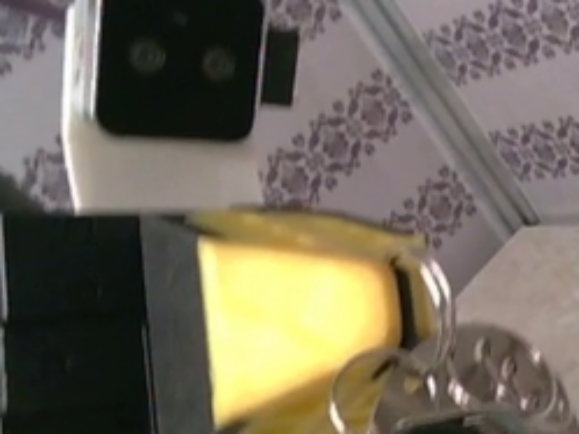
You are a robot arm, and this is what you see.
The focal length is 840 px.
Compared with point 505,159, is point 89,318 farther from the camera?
No
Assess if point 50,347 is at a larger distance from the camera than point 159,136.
No
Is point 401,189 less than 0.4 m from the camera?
No
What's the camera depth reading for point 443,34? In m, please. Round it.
0.86
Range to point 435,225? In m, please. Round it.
0.94
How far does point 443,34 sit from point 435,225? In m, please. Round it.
0.21
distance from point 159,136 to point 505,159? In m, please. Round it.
0.76
